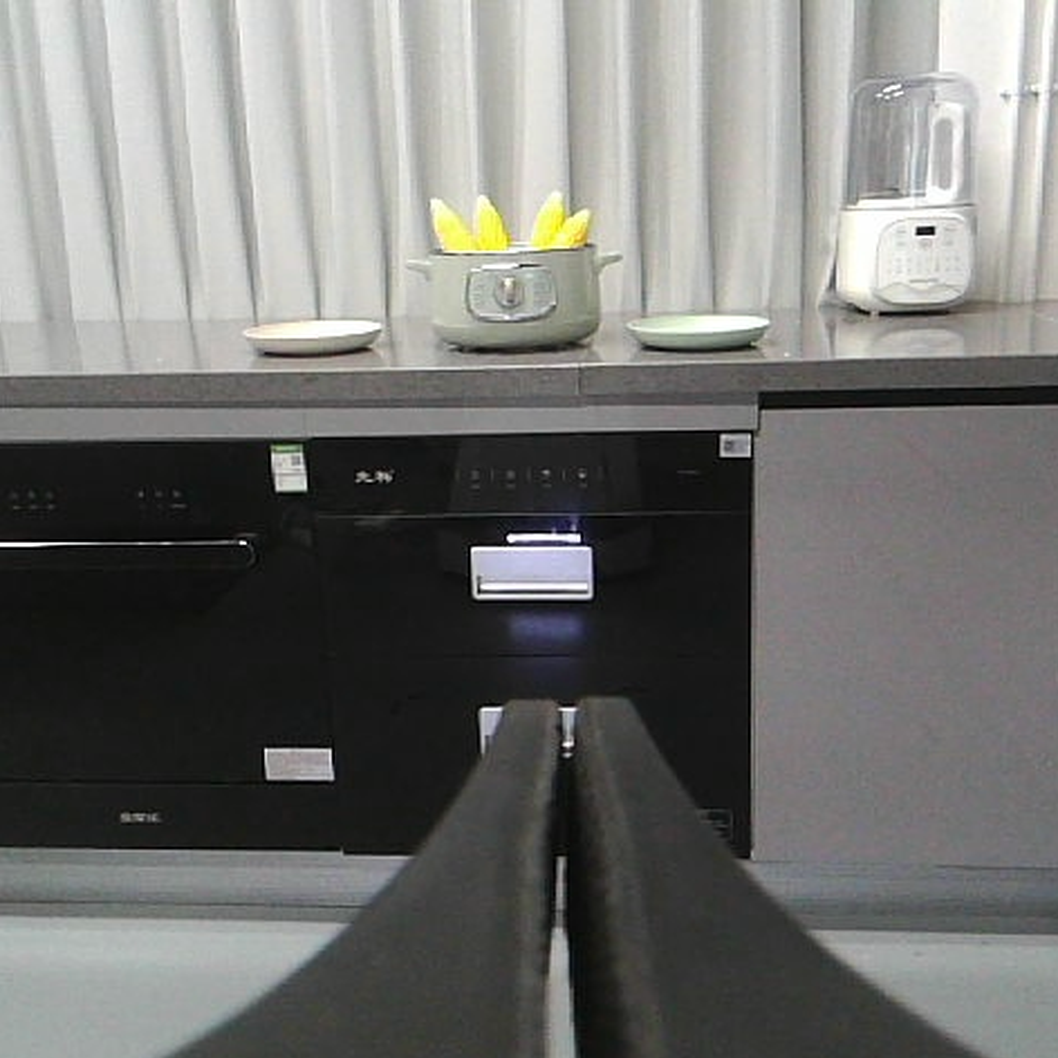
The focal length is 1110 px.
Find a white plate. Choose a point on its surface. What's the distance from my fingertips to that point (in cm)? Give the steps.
Where the fingertips would meet: at (570, 780), depth ≈ 12.0 cm
White plate: at (731, 326), depth ≈ 158.7 cm
Forward = object depth − fingertip depth = 158.7 − 12.0 = 146.7 cm
Right of the fingertips ≈ 23.1 cm
Down from the fingertips ≈ -28.3 cm
Straight-line distance = √(forward² + right² + down²) = √(146.7² + 23.1² + (-28.3)²) = 151.2 cm
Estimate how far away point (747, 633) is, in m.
1.50
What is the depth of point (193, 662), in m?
1.56
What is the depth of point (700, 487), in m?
1.45
